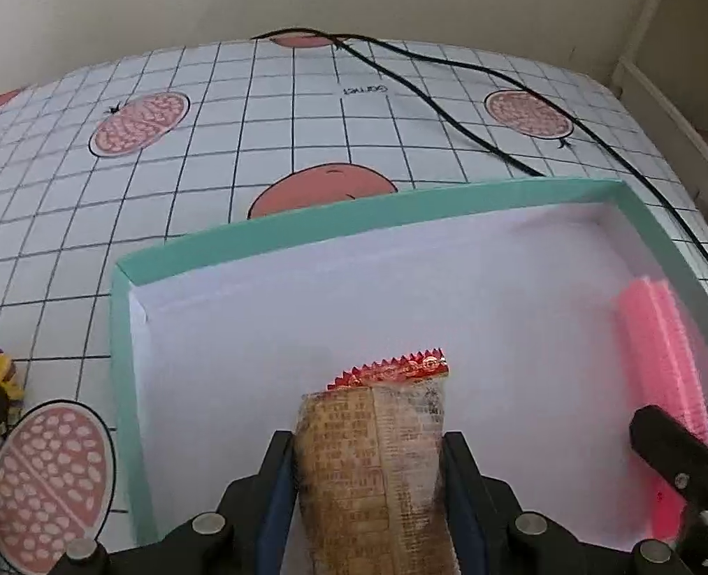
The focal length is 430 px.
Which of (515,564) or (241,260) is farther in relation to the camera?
(241,260)

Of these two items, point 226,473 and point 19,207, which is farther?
point 19,207

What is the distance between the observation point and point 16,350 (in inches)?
5.64

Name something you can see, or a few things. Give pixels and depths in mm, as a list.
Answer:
- teal-rimmed tray (367, 218): 162 mm
- pink clip (657, 372): 134 mm
- brown snack packet (381, 518): 90 mm

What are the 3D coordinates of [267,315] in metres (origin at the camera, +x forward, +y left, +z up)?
(0.156, 0.032, -0.010)

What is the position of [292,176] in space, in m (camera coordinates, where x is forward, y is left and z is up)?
(0.206, 0.030, 0.055)

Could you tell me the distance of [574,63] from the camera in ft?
1.300

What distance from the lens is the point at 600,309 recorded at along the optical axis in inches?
6.61

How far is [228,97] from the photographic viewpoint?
249mm

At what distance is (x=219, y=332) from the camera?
0.151 m

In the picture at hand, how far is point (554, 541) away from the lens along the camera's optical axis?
2.48 inches

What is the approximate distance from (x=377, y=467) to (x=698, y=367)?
0.530ft

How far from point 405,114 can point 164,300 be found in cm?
17.7

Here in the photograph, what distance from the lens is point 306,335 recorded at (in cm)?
15.3

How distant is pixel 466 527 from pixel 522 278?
120 mm

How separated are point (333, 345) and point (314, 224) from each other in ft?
0.145

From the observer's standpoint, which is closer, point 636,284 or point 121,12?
point 636,284

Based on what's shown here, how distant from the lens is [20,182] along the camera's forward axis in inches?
8.04
